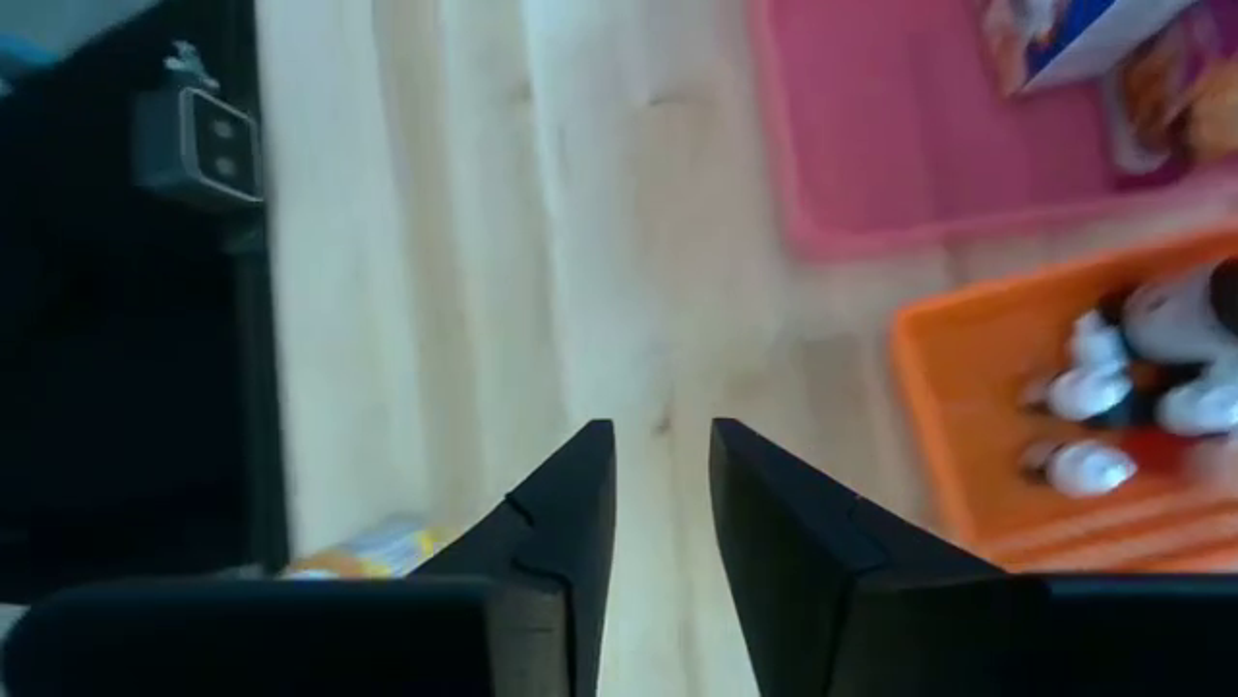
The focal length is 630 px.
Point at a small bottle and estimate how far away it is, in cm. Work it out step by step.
Position in the image: (1086, 467)
Opposite edges: (1028, 468), (1136, 468)
Apparent span = 1136 - 1028 = 108 px
Physical span ~ 4.0 cm
Depth = focal length * physical span / apparent span = 630 * 4.0 / 108 = 23.3 cm
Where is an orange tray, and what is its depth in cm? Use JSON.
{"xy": [981, 337], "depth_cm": 27.5}
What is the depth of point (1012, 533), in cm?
26.3
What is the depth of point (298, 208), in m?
0.32
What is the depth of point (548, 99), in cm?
30.8
